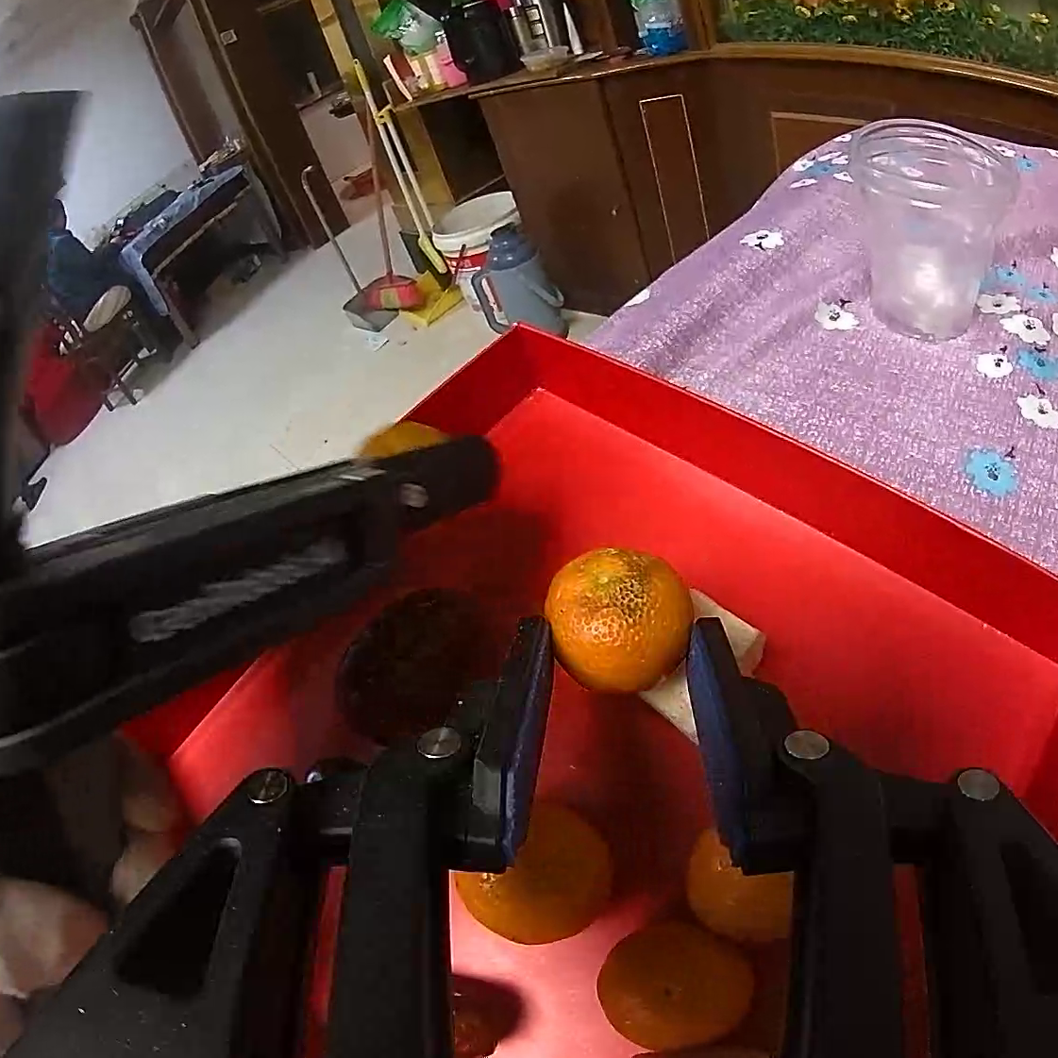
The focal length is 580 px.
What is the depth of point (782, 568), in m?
0.171
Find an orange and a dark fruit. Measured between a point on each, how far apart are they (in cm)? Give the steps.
Orange: at (618, 620), depth ≈ 11.1 cm
Dark fruit: at (414, 661), depth ≈ 15.0 cm
Offset in the image plane ≈ 6.1 cm
Depth offset = 15.0 - 11.1 = 3.9 cm
Distance = sqrt(offset in the image plane^2 + depth offset^2) = sqrt(6.1^2 + 3.9^2) = 7.2 cm
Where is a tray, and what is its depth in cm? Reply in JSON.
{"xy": [813, 493], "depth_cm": 16.6}
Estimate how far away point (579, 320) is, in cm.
168.6
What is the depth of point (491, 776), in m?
0.071
